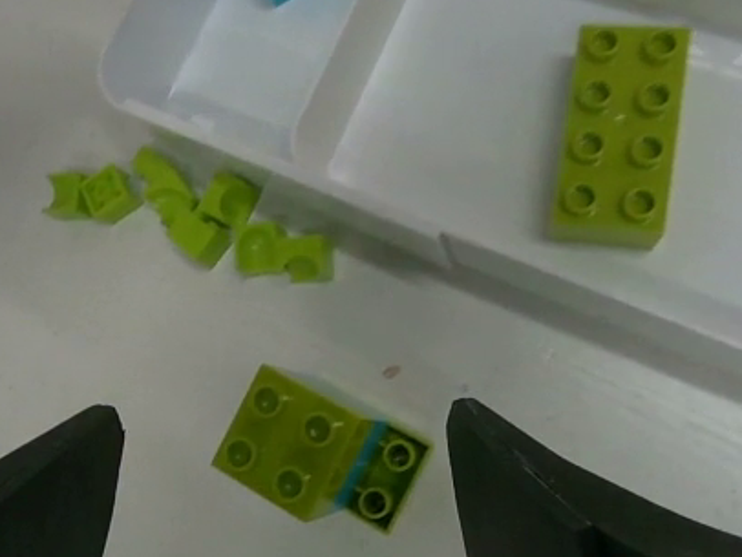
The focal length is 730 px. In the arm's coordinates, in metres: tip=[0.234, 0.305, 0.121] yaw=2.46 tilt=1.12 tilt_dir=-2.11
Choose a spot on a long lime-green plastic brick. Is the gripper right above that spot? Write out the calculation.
Long lime-green plastic brick: at (291, 446)
Where the gripper would land: (335, 431)
Gap right in the picture ≈ -0.012 m
Gap up in the picture ≈ -0.004 m
Picture right, in the arm's axes = (cos(yaw), sin(yaw)) = (cos(2.46), sin(2.46)) = (-0.777, 0.630)
Picture up, in the arm's axes = (-sin(yaw), cos(yaw)) = (-0.630, -0.777)
Move = gap right · picture right + gap up · picture up = -0.012 · (-0.777, 0.630) + (-0.004) · (-0.630, -0.777) = (0.012, -0.004) m
Target = tip + move = (0.234, 0.305) + (0.012, -0.004) = (0.246, 0.301) m
Length of the move = √(0.012² + (-0.004)²) = 0.013 m
Lined up (within 0.02 m)? 0.013 < 0.02, so yes
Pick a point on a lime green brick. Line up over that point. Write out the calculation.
Lime green brick: at (611, 199)
Where the gripper would land: (335, 431)
Gap right in the picture ≈ 0.076 m
Gap up in the picture ≈ 0.065 m
Picture right, in the arm's axes = (cos(yaw), sin(yaw)) = (cos(2.46), sin(2.46)) = (-0.777, 0.630)
Picture up, in the arm's axes = (-sin(yaw), cos(yaw)) = (-0.630, -0.777)
Move = gap right · picture right + gap up · picture up = 0.076 · (-0.777, 0.630) + 0.065 · (-0.630, -0.777) = (-0.100, -0.003) m
Target = tip + move = (0.234, 0.305) + (-0.100, -0.003) = (0.134, 0.302) m
Length of the move = √((-0.100)² + (-0.003)²) = 0.100 m
Lined up already (within 0.02 m)? 0.100 ≥ 0.02, so no
